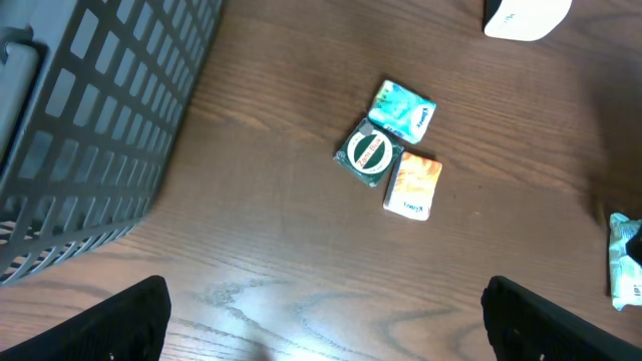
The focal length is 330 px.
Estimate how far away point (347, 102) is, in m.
0.43
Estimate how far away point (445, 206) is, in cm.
43.0
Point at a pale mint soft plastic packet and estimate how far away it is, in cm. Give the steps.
Location: (625, 267)
Edge pixels: (625, 216), (625, 304)
Span in the image = 304 - 216 = 88 px
Physical span ≈ 11.7 cm
Depth = focal length × physical span / span in the image = 330 × 11.7 / 88 = 43.9 cm
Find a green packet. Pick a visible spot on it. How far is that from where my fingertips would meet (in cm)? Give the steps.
Where the fingertips would meet: at (320, 296), depth ≈ 9.5 cm
Green packet: at (368, 153), depth ≈ 40.0 cm
Forward = object depth - fingertip depth = 40.0 - 9.5 = 30.5 cm
Right of the fingertips ≈ 5.6 cm
Down from the fingertips ≈ -6.7 cm
Distance = √(forward² + right² + down²) = √(30.5² + 5.6² + (-6.7)²) = 31.7 cm
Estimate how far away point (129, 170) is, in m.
0.29
